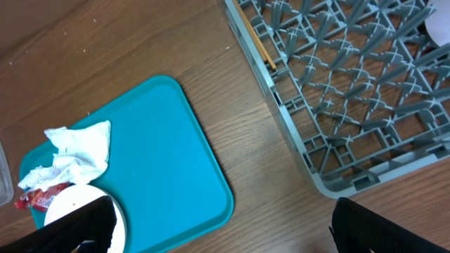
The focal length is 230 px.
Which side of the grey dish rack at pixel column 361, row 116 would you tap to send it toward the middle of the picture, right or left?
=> right
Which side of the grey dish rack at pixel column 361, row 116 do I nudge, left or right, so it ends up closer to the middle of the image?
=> right
